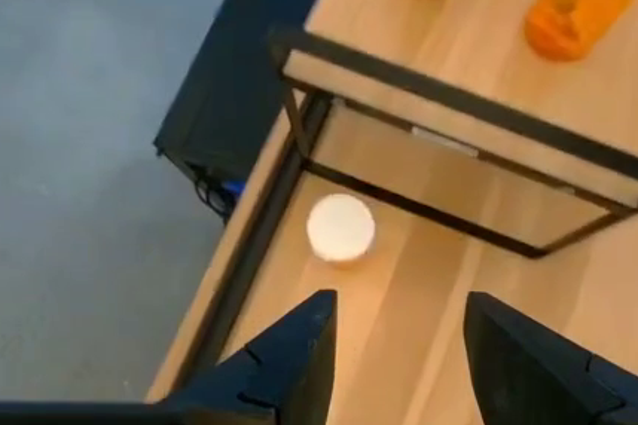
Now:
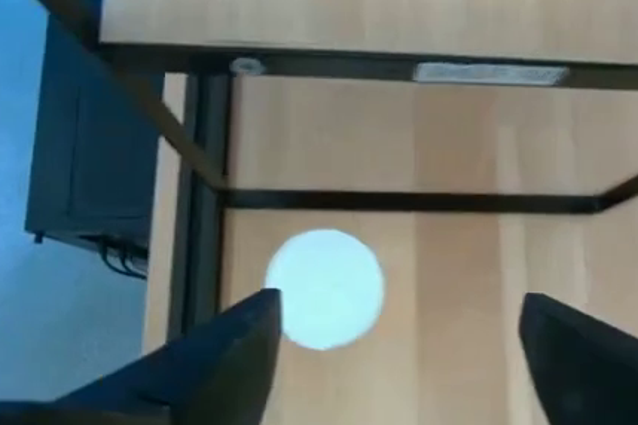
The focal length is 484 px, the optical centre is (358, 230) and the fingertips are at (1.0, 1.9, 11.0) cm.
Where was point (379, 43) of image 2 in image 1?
[399, 115]
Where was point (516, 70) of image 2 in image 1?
[456, 144]
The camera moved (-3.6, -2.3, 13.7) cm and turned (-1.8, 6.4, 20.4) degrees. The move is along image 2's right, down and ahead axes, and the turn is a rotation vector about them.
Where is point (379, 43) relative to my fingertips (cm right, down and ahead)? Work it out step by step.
In image 1: (399, 115)
Lens distortion: small
Corrected for the turn = (399, 115) rotated by (1.8, -6.4, -20.4) degrees = (300, 101)
Shift in x = 300 - 379 = -79 px
Pixels from centre = 300 - 358 = -58 px
Depth = (focal length × move right - pixels from centre × move ahead) / shift = (484 × (-3.6) - (-58) × 13.7) / (-79) = (-1742.4 - (-794.6)) / (-79) = -947.8 / (-79) = 12.0 cm
Right of the camera = (x - centre x) × depth / focal length = (379 - 358) × 12.0 / 484 = 0.5 cm
Down from the camera = (y - centre y) × depth / focal length = (43 - 230) × 12.0 / 484 = -4.6 cm
Offset = (right, down, depth) - fingertips = (0.5, -4.6, 12.0) - (1.0, 1.9, 11.0) = (-0.5, -6.5, 1.0) cm
Would closing now pinch that exact spot? no
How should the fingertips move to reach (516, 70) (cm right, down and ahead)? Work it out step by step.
In image 1: (456, 144)
Lens distortion: small
Corrected for the turn = (456, 144) rotated by (1.8, -6.4, -20.4) degrees = (364, 110)
Shift in x = 364 - 516 = -152 px
Pixels from centre = 364 - 358 = 6 px
Depth = (focal length × move right - pixels from centre × move ahead) / shift = (484 × (-3.6) - 6 × 13.7) / (-152) = (-1742.4 - 82.2) / (-152) = -1824.6 / (-152) = 12.0 cm
Right of the camera = (x - centre x) × depth / focal length = (516 - 358) × 12.0 / 484 = 3.9 cm
Down from the camera = (y - centre y) × depth / focal length = (70 - 230) × 12.0 / 484 = -4.0 cm
Offset = (right, down, depth) - fingertips = (3.9, -4.0, 12.0) - (1.0, 1.9, 11.0) = (2.9, -5.9, 1.0) cm
Would closing now pinch that exact spot? no
